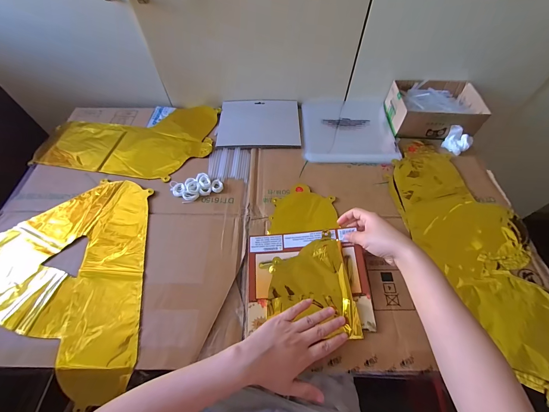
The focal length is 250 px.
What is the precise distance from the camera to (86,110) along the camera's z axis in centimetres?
65.2

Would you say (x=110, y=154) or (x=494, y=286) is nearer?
(x=494, y=286)

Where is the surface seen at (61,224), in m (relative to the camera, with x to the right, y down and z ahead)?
(-0.398, 0.035, 0.474)

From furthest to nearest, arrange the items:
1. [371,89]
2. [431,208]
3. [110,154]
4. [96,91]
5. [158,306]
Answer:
[96,91] → [371,89] → [110,154] → [431,208] → [158,306]

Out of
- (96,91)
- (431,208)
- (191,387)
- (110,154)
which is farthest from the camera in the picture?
(96,91)

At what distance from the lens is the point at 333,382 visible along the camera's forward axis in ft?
1.669

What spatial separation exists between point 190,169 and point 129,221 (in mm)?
157

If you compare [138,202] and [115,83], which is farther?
[115,83]

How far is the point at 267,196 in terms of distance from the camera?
51.0 centimetres

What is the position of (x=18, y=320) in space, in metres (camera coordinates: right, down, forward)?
(-0.397, 0.178, 0.393)

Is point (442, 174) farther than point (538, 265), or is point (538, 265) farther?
point (442, 174)

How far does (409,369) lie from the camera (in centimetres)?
36.2

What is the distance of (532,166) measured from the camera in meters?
1.086

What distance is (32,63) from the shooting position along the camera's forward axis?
0.820m

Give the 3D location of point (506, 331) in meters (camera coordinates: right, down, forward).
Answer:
(0.352, 0.191, 0.385)

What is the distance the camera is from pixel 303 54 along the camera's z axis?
62.4 cm

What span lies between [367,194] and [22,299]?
0.629 m

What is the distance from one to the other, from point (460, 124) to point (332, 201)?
0.354 metres

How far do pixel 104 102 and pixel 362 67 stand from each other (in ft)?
3.500

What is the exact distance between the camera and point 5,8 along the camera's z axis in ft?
2.259

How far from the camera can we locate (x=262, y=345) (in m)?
0.343

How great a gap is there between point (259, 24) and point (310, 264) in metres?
0.540

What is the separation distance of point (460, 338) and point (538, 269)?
286mm
